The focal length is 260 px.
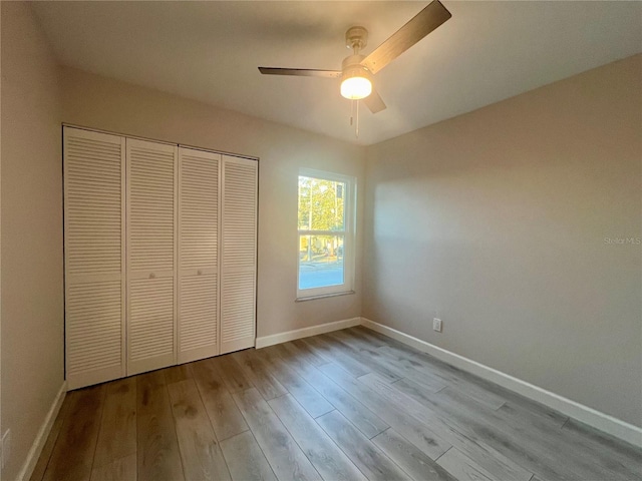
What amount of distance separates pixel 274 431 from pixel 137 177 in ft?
7.00

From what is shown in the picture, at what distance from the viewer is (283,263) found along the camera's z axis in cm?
287

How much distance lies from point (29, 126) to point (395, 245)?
3.02 m

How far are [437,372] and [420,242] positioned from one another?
4.14 feet

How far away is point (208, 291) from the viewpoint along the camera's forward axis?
2451 millimetres

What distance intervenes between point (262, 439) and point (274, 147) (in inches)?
98.2

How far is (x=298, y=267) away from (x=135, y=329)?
1593mm

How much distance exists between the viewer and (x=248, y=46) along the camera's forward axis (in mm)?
1633

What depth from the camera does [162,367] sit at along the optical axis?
7.43 ft

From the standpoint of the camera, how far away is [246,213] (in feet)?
8.56

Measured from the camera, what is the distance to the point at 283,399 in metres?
1.89

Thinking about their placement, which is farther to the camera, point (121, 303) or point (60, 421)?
point (121, 303)

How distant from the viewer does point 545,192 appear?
1.95m

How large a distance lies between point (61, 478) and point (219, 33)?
2.49m

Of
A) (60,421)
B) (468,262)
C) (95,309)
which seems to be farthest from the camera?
(468,262)

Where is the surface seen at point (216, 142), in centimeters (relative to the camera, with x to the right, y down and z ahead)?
(-99, -92, 243)

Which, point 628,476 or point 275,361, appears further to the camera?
point 275,361

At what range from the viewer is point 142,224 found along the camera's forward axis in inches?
83.9

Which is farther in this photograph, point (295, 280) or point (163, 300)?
point (295, 280)

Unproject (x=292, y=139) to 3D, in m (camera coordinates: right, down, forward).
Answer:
(-0.32, -1.12, 2.86)

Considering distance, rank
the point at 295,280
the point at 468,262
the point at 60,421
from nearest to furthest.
the point at 60,421
the point at 468,262
the point at 295,280

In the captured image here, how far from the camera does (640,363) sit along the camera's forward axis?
5.18ft

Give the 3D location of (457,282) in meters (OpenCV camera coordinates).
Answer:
(1.31, 0.40, 2.46)
